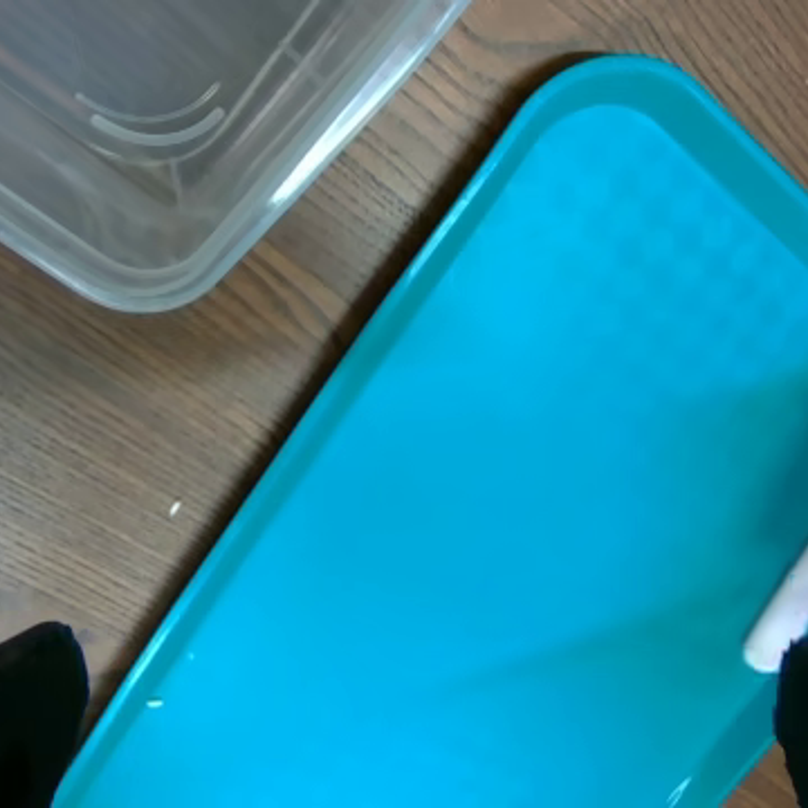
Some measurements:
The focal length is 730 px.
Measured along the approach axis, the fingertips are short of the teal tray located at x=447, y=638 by 6.8 in.
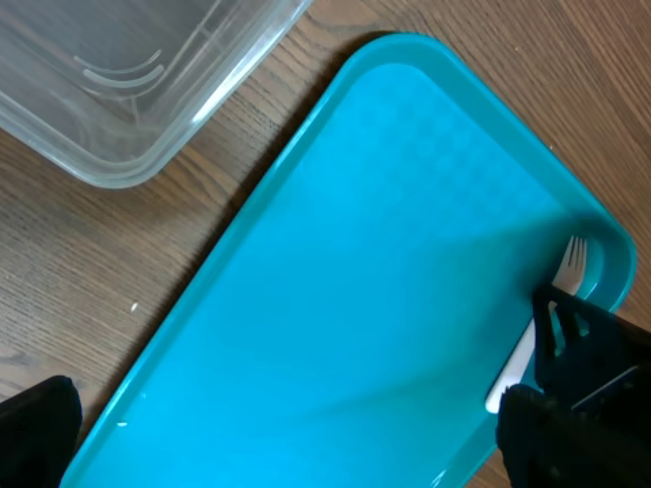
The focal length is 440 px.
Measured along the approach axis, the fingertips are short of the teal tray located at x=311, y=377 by 6.9 in.
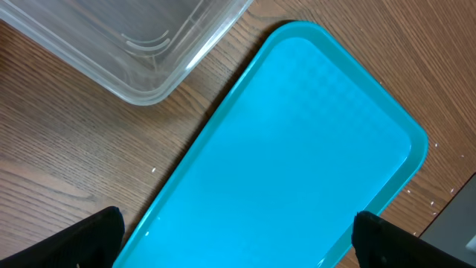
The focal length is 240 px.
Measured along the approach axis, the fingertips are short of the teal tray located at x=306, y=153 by 7.9 in.
